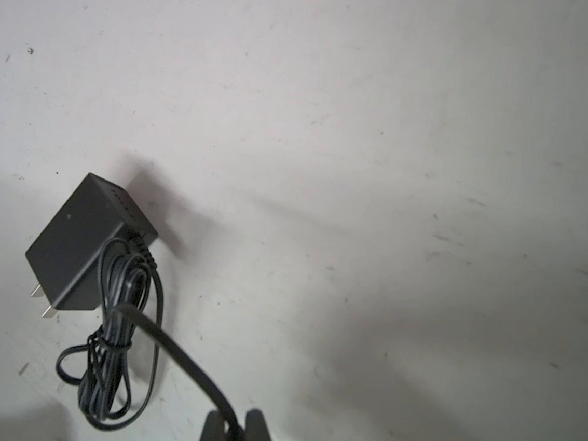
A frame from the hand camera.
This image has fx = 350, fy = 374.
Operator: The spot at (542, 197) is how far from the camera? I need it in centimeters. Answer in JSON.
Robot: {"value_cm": 12.7}
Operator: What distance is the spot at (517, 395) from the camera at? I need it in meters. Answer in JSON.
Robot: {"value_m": 0.117}
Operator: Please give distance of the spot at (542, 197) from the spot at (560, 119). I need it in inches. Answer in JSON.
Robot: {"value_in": 1.0}
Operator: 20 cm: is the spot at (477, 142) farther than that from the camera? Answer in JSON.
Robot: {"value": false}
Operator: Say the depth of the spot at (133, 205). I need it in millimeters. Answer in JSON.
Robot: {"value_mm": 153}
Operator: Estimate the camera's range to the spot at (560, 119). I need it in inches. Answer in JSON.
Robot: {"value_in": 5.1}
